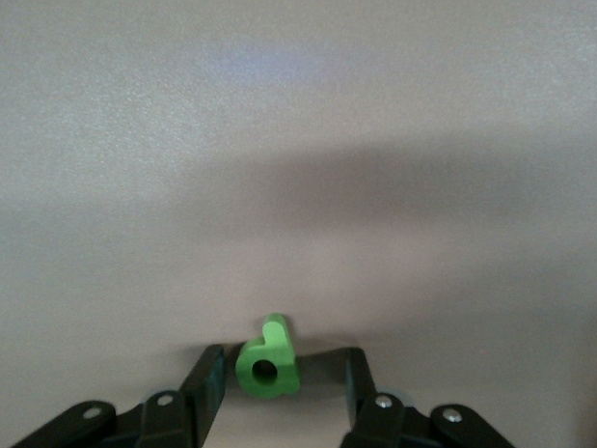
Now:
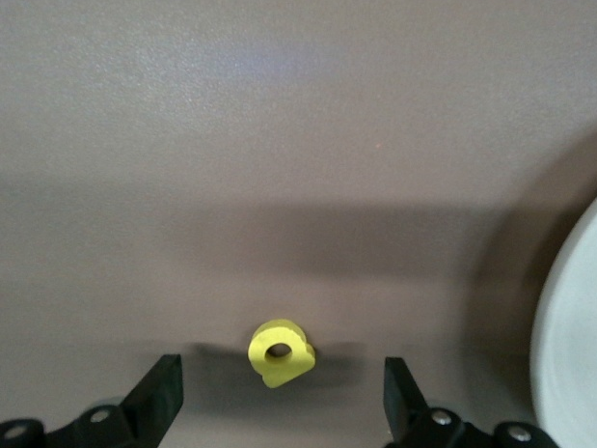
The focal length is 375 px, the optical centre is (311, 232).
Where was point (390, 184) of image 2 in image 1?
[499, 381]
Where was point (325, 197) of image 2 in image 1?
[439, 401]
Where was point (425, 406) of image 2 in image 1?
on the gripper
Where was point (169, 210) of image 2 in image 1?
[297, 434]
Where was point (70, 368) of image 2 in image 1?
out of view
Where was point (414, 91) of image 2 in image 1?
[511, 298]
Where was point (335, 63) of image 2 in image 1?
[432, 289]
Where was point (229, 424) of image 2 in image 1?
out of view
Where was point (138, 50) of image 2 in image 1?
[248, 312]
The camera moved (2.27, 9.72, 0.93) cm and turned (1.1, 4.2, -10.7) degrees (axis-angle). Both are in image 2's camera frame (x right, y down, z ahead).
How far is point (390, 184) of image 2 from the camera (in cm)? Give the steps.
Same point in image 1: (499, 381)
Lens distortion: small
With the camera's turn undone = (499, 381) rotated by (-1.1, -4.2, 10.7) degrees = (437, 414)
Disparity in y = 414 − 184 = 230 px
Pixels from centre = 414 − 232 = 182 px
Depth = (focal length × move down − pixels from centre × move ahead) / disparity = (375 × 9.72 − 182 × 0.93) / 230 = (3645 − 169.26) / 230 = 3475.74 / 230 = 15.1 cm
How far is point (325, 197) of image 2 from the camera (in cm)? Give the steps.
Same point in image 1: (439, 401)
Lens distortion: small
With the camera's turn undone = (439, 401) rotated by (-1.1, -4.2, 10.7) degrees = (377, 425)
Disparity in y = 425 − 197 = 228 px
Pixels from centre = 425 − 232 = 193 px
Depth = (focal length × move down − pixels from centre × move ahead) / disparity = (375 × 9.72 − 193 × 0.93) / 228 = (3645 − 179.49) / 228 = 3465.51 / 228 = 15.2 cm
